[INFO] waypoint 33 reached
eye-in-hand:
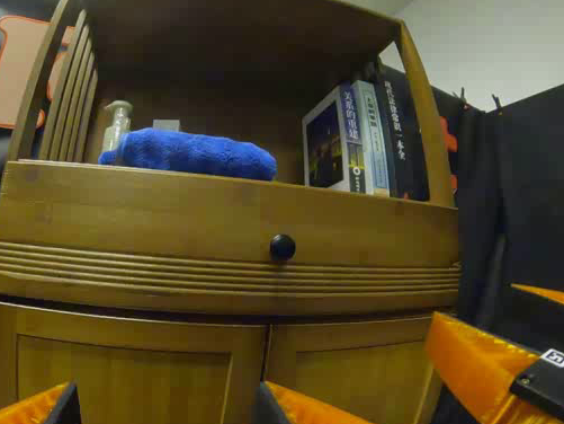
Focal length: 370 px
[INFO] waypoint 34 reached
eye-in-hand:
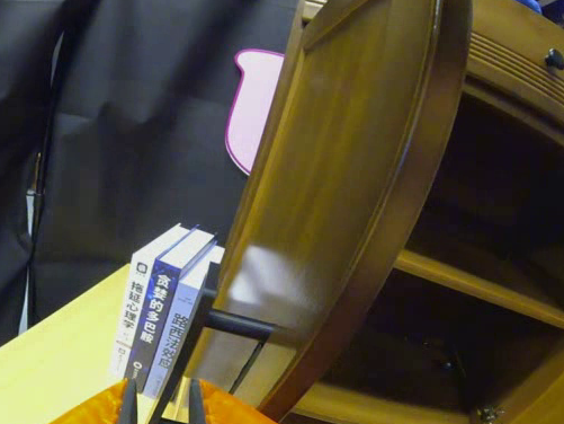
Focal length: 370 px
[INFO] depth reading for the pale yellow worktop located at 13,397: 14.2 inches.
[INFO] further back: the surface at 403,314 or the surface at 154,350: The surface at 403,314.
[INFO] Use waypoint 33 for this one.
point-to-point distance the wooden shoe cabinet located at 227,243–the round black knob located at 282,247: 2.1 inches.
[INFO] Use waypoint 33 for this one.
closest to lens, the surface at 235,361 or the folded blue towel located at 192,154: The surface at 235,361.
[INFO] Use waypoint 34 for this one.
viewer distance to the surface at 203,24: 24.8 inches.
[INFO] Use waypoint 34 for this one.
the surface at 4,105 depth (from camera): 16.1 inches.
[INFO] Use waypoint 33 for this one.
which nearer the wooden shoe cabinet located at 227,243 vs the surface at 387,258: The wooden shoe cabinet located at 227,243.
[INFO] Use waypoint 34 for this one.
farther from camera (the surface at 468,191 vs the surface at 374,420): The surface at 468,191.
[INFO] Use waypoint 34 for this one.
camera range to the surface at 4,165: 18.8 inches.
